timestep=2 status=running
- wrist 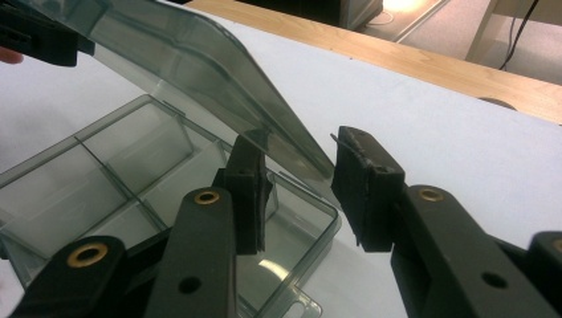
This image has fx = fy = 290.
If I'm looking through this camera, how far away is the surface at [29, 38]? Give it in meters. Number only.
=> 0.170
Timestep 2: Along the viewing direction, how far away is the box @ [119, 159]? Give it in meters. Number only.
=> 0.201
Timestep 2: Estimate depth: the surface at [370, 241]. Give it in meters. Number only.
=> 0.084
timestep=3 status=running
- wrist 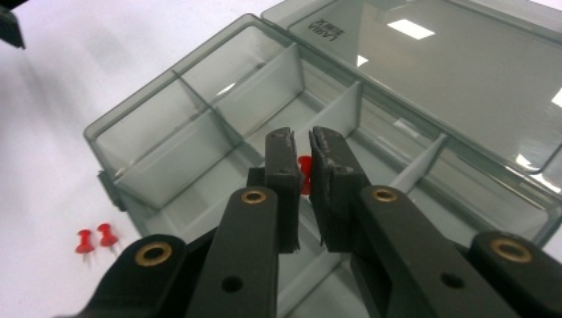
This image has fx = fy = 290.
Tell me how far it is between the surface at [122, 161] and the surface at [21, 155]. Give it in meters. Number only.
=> 0.108
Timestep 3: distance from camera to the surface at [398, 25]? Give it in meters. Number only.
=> 0.217
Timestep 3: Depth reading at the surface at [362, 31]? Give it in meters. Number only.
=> 0.222
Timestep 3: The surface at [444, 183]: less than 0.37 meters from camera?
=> Yes
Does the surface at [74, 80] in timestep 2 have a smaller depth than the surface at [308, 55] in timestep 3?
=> No
